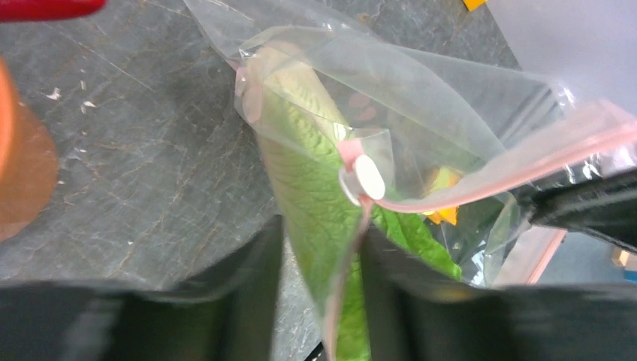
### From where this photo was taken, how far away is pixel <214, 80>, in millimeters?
337

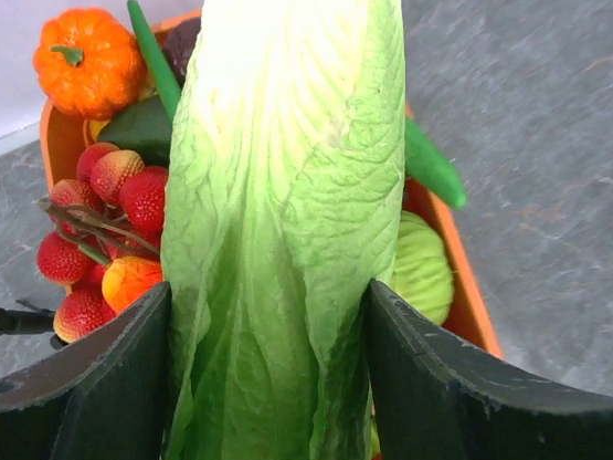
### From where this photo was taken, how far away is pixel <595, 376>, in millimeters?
456

